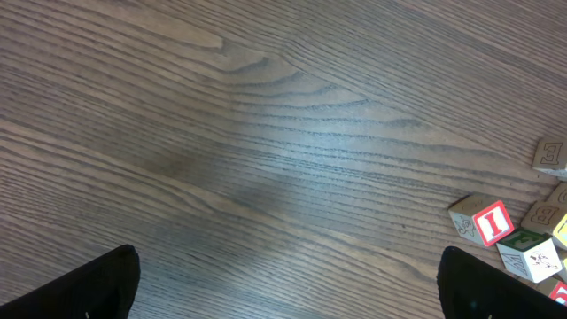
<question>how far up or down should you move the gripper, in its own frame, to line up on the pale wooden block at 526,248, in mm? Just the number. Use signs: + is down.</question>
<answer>104</answer>
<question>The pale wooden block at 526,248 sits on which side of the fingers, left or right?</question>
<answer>right</answer>
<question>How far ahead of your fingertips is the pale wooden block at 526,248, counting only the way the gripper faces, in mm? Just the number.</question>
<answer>116</answer>
